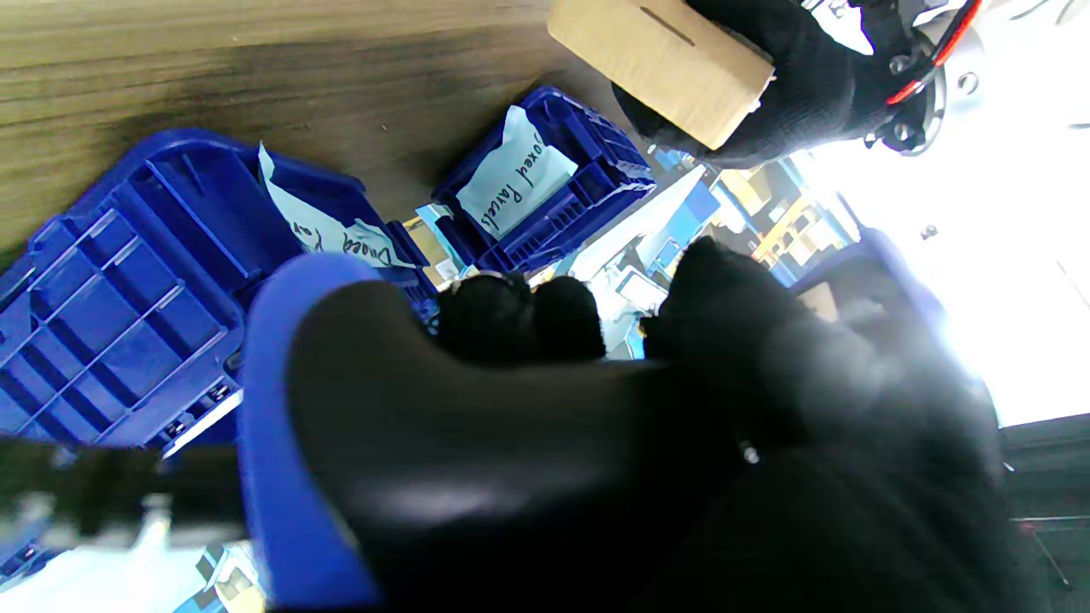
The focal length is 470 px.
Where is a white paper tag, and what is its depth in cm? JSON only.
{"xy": [524, 171], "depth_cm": 51.2}
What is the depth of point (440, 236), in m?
0.595
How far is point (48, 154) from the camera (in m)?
0.223
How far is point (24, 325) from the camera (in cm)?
21.9
